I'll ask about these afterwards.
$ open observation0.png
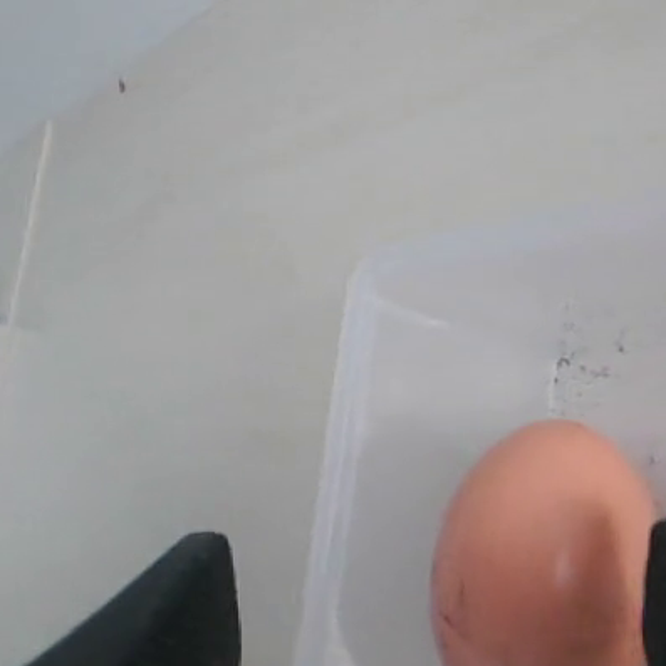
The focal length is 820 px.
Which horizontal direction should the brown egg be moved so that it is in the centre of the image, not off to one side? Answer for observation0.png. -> left
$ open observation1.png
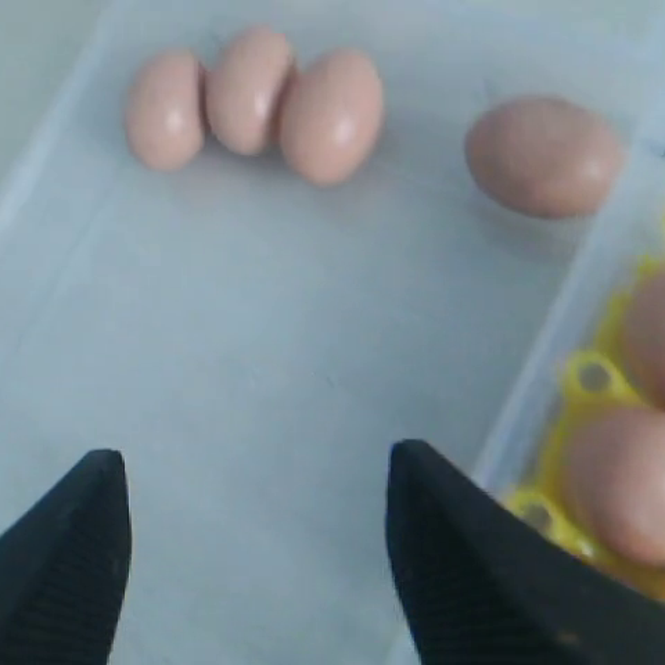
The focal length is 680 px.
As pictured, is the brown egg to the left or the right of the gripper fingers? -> left
